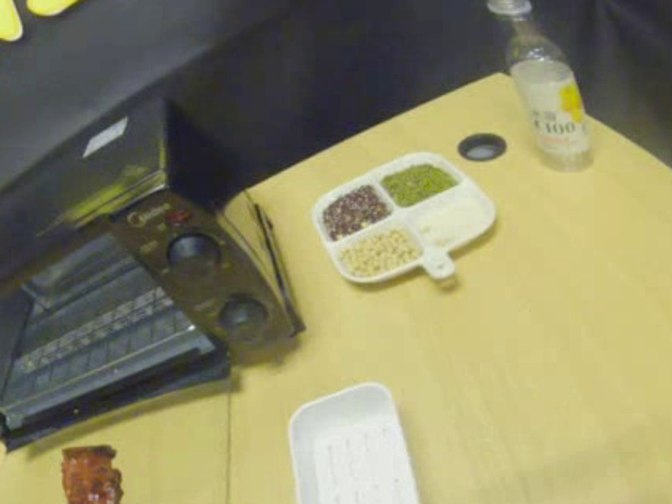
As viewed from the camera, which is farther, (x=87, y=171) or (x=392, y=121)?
(x=392, y=121)

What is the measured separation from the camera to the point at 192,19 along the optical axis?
60.2cm

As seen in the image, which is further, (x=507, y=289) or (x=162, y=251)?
(x=507, y=289)

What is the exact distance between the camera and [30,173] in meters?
0.628

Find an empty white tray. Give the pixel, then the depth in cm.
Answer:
(358, 498), 28.9 cm

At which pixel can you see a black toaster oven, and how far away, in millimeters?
[103, 305], 513 millimeters

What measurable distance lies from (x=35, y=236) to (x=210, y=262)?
0.143 meters

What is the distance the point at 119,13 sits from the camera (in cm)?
57.1

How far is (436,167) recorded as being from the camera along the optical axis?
56.2 cm

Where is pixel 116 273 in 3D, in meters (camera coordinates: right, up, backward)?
(-0.255, -0.026, -0.556)

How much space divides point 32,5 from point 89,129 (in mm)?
228

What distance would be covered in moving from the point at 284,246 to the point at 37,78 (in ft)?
1.382

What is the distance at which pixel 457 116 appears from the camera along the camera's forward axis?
2.147ft

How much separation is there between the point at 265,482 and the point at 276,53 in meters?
0.597

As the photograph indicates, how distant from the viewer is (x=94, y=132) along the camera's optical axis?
63.3 cm

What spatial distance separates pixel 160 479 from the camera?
35.7 centimetres

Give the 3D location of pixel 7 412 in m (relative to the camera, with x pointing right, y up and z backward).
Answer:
(-0.321, -0.183, -0.407)

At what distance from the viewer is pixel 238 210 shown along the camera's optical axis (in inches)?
16.99

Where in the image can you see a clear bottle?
[549,92]

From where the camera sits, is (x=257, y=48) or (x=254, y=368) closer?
(x=254, y=368)
